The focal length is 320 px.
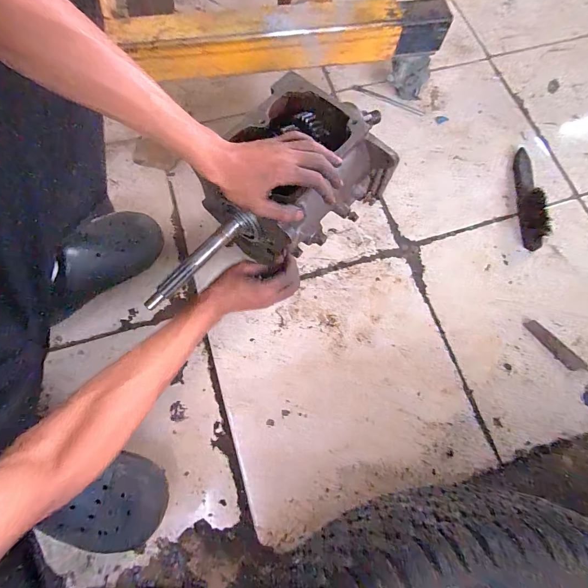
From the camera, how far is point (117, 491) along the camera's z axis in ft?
1.41

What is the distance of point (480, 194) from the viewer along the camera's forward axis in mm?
672

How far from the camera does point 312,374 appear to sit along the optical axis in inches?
21.62

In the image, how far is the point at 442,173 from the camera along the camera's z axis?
2.245 ft

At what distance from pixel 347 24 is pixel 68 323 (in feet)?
2.36

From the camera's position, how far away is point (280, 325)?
573 mm

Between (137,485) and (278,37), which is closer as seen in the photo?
(137,485)

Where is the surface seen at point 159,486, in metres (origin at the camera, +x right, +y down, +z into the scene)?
(-0.188, 0.268, 0.447)

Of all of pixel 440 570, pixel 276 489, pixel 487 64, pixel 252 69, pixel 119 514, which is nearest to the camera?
pixel 440 570

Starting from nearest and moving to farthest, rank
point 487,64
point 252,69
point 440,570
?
1. point 440,570
2. point 252,69
3. point 487,64

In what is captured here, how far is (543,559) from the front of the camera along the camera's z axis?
312 mm

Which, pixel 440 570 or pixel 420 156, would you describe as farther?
pixel 420 156

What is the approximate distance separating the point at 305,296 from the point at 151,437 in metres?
0.34

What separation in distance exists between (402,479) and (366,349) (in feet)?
0.68

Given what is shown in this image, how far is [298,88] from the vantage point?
0.45m

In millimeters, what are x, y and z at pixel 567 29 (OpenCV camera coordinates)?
(685, -664, 810)

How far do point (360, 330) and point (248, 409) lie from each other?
235 mm

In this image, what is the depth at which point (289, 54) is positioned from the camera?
1.915 feet

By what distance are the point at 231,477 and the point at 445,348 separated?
0.42m

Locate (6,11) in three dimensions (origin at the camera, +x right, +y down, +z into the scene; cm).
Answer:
(-20.8, -20.4, 22.4)

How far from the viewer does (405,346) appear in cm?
57.2

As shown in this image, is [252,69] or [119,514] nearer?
[119,514]

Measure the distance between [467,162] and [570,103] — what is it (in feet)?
1.05
